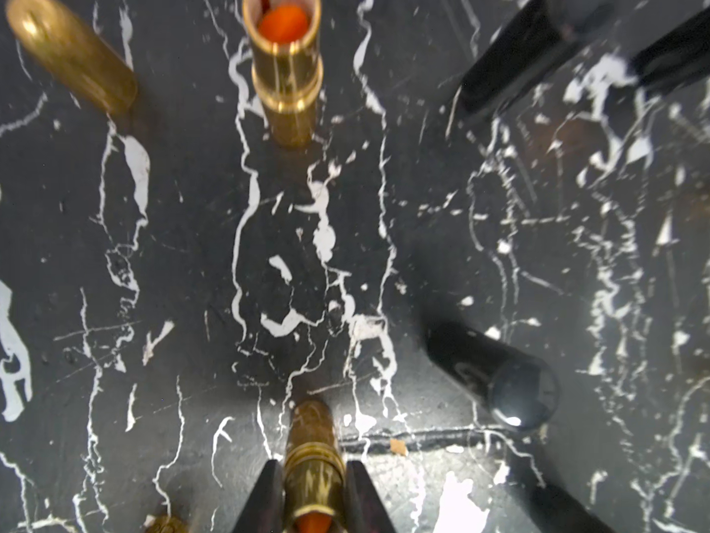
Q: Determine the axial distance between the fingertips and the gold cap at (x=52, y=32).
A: 4.9 cm.
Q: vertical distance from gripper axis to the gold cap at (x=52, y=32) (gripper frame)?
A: 10.6 cm up.
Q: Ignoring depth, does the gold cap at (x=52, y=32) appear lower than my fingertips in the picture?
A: No.
